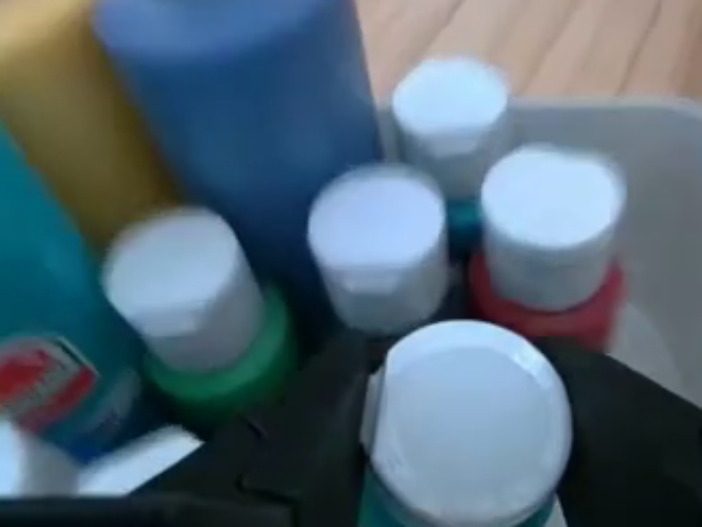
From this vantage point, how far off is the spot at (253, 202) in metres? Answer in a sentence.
It's about 0.136 m away.
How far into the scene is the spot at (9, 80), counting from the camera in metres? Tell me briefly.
0.126 m, roughly.
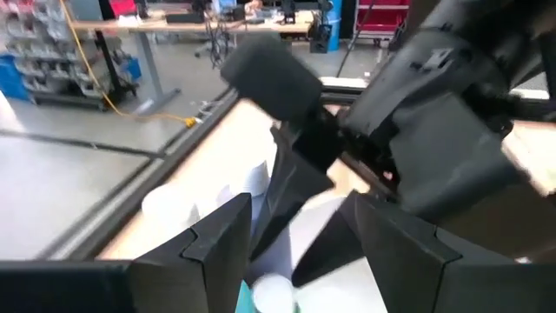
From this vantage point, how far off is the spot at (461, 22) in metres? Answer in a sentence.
It's about 0.126 m away.
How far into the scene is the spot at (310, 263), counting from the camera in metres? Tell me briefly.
0.171 m, roughly.
